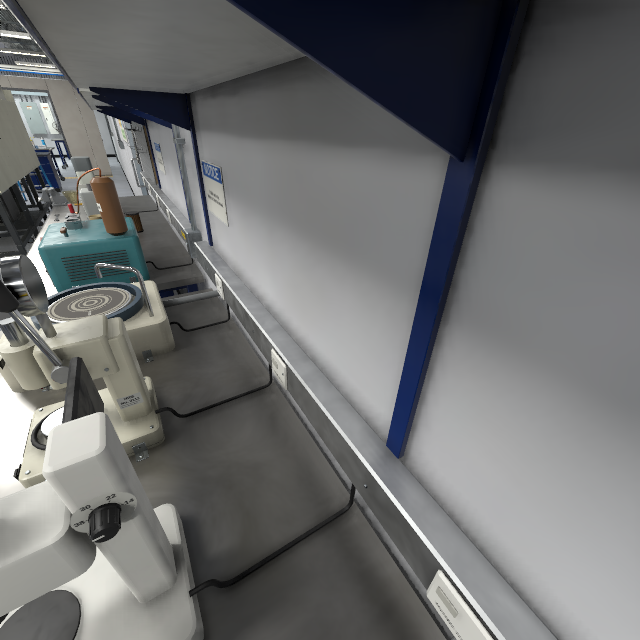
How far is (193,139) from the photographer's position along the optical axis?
0.965m

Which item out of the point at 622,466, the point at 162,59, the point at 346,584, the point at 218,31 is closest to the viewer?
the point at 622,466

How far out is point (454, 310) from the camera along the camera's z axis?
29.6cm

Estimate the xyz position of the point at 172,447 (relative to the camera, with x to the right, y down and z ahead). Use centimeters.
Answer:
(-32.3, 27.9, 67.7)

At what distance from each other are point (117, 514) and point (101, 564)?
25.5 cm

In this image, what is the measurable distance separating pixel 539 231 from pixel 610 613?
0.302 m

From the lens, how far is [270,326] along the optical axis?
71.5cm

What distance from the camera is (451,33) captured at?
0.185 meters

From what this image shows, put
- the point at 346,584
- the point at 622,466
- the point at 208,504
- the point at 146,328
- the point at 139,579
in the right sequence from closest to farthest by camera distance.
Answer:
the point at 622,466 < the point at 139,579 < the point at 346,584 < the point at 208,504 < the point at 146,328

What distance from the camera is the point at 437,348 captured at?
0.327 m

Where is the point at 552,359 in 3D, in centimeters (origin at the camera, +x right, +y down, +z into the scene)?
(17.4, 3.0, 23.1)

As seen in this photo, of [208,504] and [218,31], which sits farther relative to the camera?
[208,504]

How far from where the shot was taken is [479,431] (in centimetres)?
30.7

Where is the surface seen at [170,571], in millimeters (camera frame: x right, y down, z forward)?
(-203, 342, 420)

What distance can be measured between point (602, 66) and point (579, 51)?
0.67 inches

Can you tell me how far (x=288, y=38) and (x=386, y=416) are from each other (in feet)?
1.369

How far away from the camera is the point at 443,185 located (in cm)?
26.0

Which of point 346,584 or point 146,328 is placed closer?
point 346,584

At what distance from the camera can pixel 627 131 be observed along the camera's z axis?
169mm

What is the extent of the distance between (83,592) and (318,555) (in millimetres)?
336

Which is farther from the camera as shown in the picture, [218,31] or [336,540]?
[336,540]

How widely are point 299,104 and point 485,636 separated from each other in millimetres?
645

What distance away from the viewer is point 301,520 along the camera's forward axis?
55.8 cm
